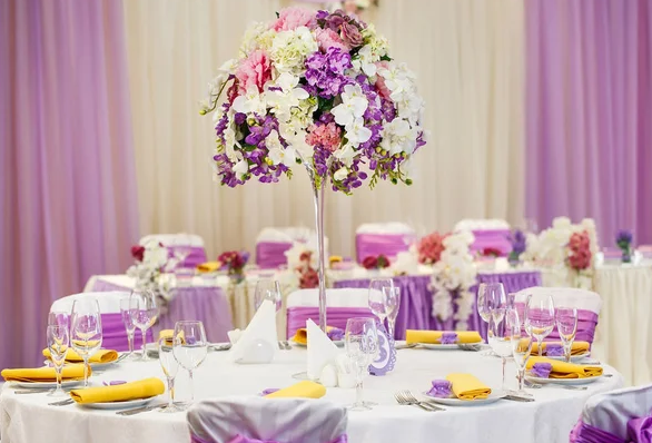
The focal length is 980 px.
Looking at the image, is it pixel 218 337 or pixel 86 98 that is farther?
pixel 86 98

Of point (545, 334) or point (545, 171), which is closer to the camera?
point (545, 334)

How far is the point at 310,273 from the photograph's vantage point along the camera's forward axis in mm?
5399

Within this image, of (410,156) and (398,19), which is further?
(398,19)

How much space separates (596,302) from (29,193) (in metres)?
4.42

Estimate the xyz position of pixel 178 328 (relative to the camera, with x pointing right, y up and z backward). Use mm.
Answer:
(-350, -255, -2338)

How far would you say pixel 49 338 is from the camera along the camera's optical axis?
8.59 feet

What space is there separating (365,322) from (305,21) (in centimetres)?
98

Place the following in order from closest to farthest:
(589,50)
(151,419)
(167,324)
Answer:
(151,419) < (167,324) < (589,50)

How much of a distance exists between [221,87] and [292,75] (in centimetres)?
32

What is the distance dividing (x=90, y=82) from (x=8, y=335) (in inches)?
72.6

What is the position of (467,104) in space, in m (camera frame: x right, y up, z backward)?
(1.25, 1.03, -8.67)

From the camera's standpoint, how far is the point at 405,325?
5.37 m

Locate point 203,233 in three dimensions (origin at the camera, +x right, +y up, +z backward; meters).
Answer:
(-0.98, -0.09, -7.88)

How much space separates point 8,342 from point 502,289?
4790 mm

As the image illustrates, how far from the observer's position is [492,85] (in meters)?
8.75

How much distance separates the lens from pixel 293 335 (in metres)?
3.83

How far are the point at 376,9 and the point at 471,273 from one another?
384cm

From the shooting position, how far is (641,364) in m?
6.03

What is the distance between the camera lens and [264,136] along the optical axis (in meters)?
2.80

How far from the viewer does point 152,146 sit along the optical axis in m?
7.76

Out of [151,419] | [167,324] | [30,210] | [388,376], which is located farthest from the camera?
[30,210]

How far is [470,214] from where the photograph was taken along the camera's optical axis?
8.58 m
